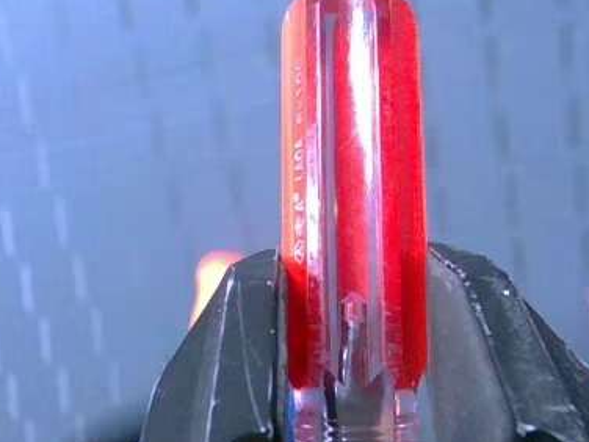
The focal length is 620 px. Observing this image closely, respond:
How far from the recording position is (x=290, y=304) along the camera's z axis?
97 millimetres

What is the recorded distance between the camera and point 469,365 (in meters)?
0.075

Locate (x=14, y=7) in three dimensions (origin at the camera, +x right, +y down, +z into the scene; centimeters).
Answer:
(-11.3, -8.6, 24.8)

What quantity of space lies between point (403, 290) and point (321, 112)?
0.031m

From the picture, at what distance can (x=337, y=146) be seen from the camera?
9.8cm

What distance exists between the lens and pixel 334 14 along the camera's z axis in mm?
101

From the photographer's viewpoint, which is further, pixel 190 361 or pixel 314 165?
pixel 314 165

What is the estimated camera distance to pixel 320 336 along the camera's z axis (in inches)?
3.71

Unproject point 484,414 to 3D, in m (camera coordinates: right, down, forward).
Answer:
(0.021, 0.022, 0.069)

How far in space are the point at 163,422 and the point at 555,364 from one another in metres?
0.044

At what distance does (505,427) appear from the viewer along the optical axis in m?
0.064

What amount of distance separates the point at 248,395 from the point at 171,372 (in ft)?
0.041

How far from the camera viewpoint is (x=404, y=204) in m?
0.097

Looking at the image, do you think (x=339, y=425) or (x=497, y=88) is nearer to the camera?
(x=339, y=425)

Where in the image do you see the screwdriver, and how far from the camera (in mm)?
(351, 229), 95 mm

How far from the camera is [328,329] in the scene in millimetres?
94

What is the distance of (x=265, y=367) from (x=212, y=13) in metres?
0.200
